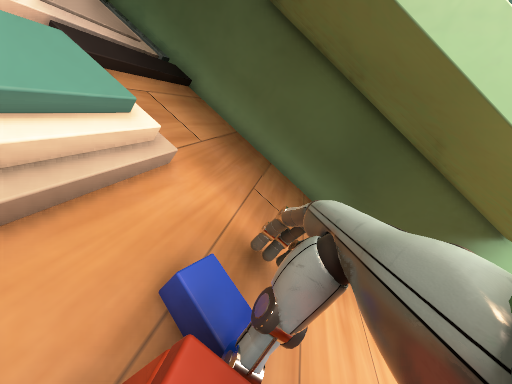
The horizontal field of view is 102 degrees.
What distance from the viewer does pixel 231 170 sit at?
0.386 m

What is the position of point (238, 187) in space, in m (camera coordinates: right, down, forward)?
(-0.030, -0.008, 0.358)

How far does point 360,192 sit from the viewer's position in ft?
1.861

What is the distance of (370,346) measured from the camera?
0.293 metres

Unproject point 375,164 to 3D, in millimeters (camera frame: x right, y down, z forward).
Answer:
(305, -70, 534)

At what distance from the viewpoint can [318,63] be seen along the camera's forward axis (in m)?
0.486

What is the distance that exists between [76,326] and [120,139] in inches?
5.66

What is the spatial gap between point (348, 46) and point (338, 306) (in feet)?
1.321

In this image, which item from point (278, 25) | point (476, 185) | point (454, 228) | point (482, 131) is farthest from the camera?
point (454, 228)

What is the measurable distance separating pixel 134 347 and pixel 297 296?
106mm

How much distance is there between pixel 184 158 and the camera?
1.007 feet

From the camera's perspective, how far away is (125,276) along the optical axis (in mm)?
149

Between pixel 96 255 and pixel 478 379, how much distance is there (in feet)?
0.612

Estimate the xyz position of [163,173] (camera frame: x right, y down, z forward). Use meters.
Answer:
(-0.112, -0.022, 0.253)

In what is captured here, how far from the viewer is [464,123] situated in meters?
0.250

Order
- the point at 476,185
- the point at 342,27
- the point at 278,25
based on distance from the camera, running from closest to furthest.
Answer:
the point at 342,27, the point at 476,185, the point at 278,25

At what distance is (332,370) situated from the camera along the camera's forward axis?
0.217 m

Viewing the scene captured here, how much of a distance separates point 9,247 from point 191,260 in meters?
0.115

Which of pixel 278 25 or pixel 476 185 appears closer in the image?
pixel 476 185

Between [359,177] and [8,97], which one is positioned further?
[359,177]

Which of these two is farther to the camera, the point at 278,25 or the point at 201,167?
the point at 278,25

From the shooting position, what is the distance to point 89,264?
0.457 feet

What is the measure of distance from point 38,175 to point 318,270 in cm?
17.6
